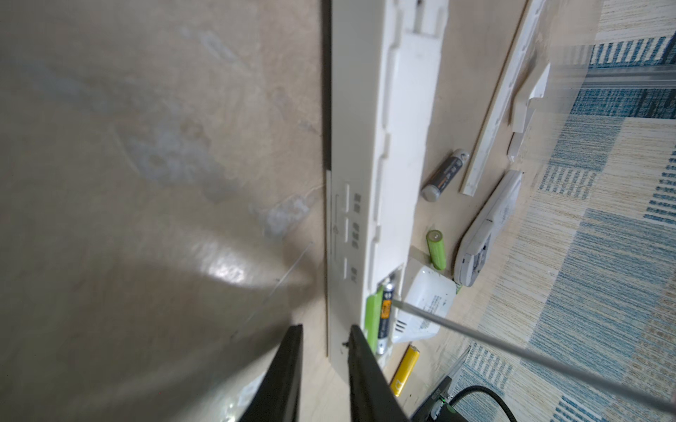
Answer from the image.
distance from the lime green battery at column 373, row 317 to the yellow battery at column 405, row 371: 172 millimeters.
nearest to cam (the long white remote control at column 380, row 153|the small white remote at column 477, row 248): The long white remote control.
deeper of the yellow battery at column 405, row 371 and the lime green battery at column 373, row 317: The yellow battery.
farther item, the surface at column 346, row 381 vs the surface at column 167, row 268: The surface at column 346, row 381.
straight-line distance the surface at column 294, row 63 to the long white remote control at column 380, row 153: 33 millimeters.
